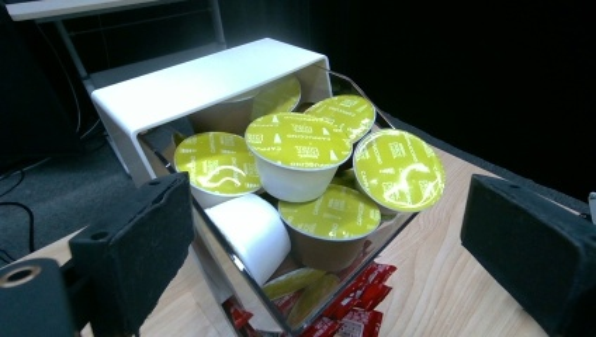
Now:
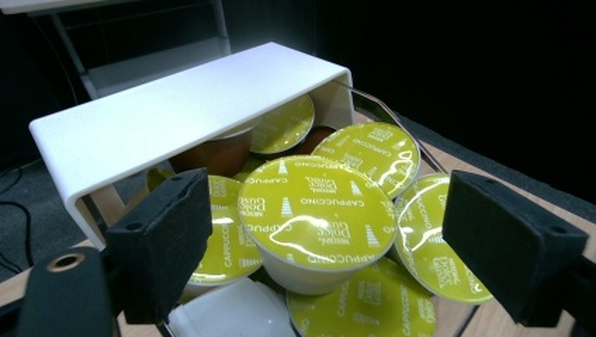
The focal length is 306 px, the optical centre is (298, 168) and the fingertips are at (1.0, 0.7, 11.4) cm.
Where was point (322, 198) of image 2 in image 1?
[302, 135]
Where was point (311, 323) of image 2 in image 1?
[294, 218]
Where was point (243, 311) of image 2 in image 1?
[249, 210]
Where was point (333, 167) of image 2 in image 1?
[311, 120]
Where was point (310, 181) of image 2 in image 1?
[294, 126]
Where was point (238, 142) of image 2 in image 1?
[242, 108]
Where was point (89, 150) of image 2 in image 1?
[137, 106]
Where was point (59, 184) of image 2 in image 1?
[121, 125]
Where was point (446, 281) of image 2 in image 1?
[390, 197]
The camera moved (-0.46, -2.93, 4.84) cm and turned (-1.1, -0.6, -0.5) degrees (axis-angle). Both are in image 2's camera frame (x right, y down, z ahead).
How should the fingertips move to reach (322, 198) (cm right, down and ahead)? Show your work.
Same point in image 1: (302, 135)
Lens distortion: small
With the camera's turn undone = (302, 135) rotated by (1.1, 0.6, 0.5) degrees = (306, 129)
Disparity in y = 129 − 198 = -69 px
Pixels from centre = 129 − 168 = -39 px
Depth = (focal length × move down − pixels from centre × move ahead) / disparity = (306 × (-2.93) − (-39) × 4.84) / (-69) = (-896.58 − (-188.76)) / (-69) = -707.82 / (-69) = 10.3 cm
Right of the camera = (x − centre x) × depth / focal length = (322 − 298) × 10.3 / 306 = 0.8 cm
Down from the camera = (y − centre y) × depth / focal length = (198 − 168) × 10.3 / 306 = 1.0 cm
From the fingertips = (right, down, depth) − fingertips = (0.8, 1.0, 10.3) − (1.0, 0.7, 11.4) = (-0.2, 0.3, -1.1) cm
Between the fingers? yes
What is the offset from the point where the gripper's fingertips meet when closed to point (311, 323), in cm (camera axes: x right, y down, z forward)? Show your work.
Same point in image 1: (294, 218)
Lens distortion: small
With the camera's turn undone = (294, 218) rotated by (1.1, 0.6, 0.5) degrees = (297, 212)
Disparity in y = 212 − 323 = -111 px
Pixels from centre = 212 − 168 = 44 px
Depth = (focal length × move down − pixels from centre × move ahead) / disparity = (306 × (-2.93) − 44 × 4.84) / (-111) = (-896.58 − 212.96) / (-111) = -1109.54 / (-111) = 10.0 cm
Right of the camera = (x − centre x) × depth / focal length = (311 − 298) × 10.0 / 306 = 0.4 cm
Down from the camera = (y − centre y) × depth / focal length = (323 − 168) × 10.0 / 306 = 5.1 cm
From the fingertips = (right, down, depth) − fingertips = (0.4, 5.1, 10.0) − (1.0, 0.7, 11.4) = (-0.6, 4.4, -1.4) cm
Between the fingers? no
